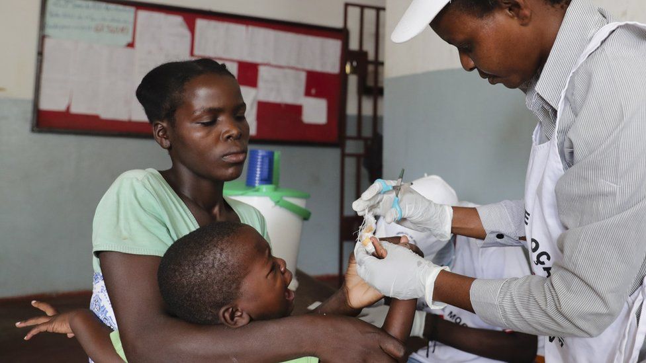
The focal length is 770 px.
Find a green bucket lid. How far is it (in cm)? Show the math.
Position in the image: (270, 194)
Edges: (224, 184), (311, 211)
Apparent span = sqrt((311 - 224)^2 + (211 - 184)^2) = 91 px
Physical span ≈ 27.7 cm
Distance from the camera = focal length * physical span / apparent span = 770 * 27.7 / 91 = 234.4 cm
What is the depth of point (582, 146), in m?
1.403
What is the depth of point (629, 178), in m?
1.346
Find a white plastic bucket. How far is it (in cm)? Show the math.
Position in the image: (280, 228)
Edges: (265, 196), (298, 286)
Apparent span = sqrt((298 - 265)^2 + (286 - 196)^2) = 96 px
Physical span ≈ 29.1 cm
Distance from the camera = focal length * physical span / apparent span = 770 * 29.1 / 96 = 233.4 cm
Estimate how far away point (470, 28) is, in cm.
147.0
